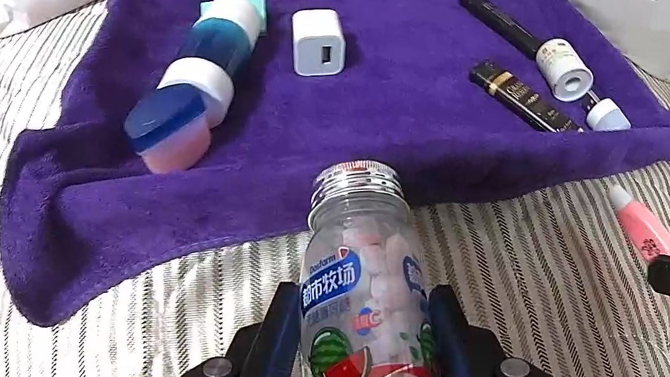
the charger located at column 318, row 43 span across - 0.028 m
spatial distance the charger located at column 318, row 43 to the purple towel located at column 402, row 86 - 0.053 m
farther item, the purple towel located at column 402, row 86 vs the candy bottle located at column 371, row 314 - the purple towel
camera depth of the striped bed located at column 149, row 326 - 0.130 m
